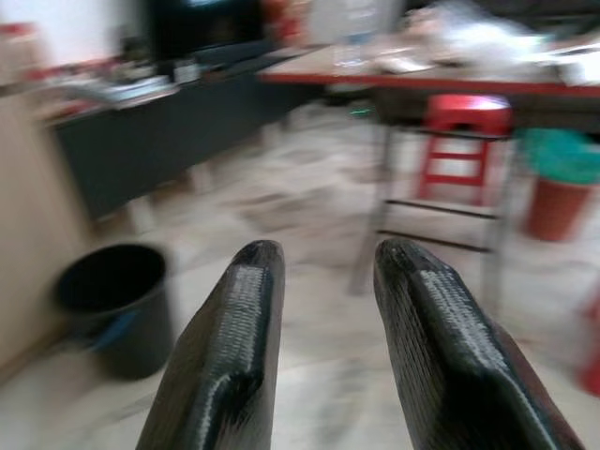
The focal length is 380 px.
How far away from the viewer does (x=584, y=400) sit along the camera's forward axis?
35.89 inches

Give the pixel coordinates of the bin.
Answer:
(112, 300)

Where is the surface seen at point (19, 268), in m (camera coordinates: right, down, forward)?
(-0.718, 0.115, 0.933)

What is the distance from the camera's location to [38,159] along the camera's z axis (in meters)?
0.927

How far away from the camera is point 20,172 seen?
2.940 feet

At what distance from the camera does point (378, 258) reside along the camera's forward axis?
97mm

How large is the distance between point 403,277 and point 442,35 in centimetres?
88.4

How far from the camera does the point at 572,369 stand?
38.88 inches

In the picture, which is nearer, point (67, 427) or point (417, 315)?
point (417, 315)

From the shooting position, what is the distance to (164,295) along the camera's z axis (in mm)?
939

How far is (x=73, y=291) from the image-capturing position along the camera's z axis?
0.990 metres

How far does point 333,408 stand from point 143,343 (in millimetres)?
497

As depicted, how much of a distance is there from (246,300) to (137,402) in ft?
3.526

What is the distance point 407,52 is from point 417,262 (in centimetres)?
98.6

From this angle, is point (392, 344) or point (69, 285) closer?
point (392, 344)

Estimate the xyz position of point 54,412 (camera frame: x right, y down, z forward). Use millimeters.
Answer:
(-627, 477, 931)

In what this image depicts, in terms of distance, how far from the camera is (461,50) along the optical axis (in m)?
0.787

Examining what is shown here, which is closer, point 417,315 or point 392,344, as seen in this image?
point 417,315
